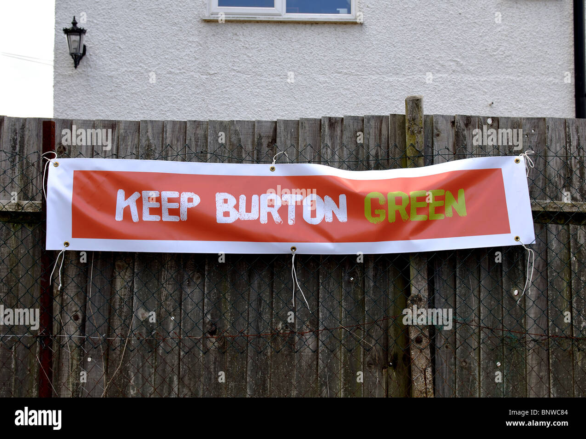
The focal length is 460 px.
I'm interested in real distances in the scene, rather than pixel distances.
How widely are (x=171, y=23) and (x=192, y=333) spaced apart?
3774mm

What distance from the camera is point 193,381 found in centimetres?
318

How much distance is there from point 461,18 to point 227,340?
4.52 meters

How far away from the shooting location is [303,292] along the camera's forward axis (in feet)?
10.6

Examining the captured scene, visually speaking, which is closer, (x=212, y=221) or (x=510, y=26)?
(x=212, y=221)

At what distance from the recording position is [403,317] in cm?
321

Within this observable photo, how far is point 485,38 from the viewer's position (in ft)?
17.5

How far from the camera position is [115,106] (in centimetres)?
528

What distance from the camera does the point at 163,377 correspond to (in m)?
3.18

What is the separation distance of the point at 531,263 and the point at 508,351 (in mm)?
632

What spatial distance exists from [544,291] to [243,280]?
83.3 inches

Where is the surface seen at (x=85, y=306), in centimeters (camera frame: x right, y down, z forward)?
(-144, 60, 319)

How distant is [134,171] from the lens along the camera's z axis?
314 centimetres

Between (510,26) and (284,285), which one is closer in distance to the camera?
(284,285)

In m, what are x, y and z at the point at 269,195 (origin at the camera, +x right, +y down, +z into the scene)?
(-0.16, -0.17, 3.18)

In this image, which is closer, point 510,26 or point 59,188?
point 59,188

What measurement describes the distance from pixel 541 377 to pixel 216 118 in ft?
13.0

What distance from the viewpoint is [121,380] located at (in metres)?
3.17

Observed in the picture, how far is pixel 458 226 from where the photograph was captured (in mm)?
3123

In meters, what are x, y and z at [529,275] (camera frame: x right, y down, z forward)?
(1.66, 0.39, 3.25)

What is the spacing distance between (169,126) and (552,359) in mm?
3155
